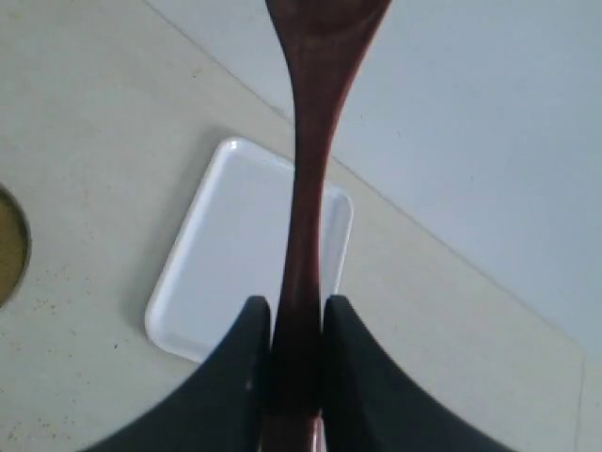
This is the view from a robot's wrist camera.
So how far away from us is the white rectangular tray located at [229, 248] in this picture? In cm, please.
51.8 centimetres.
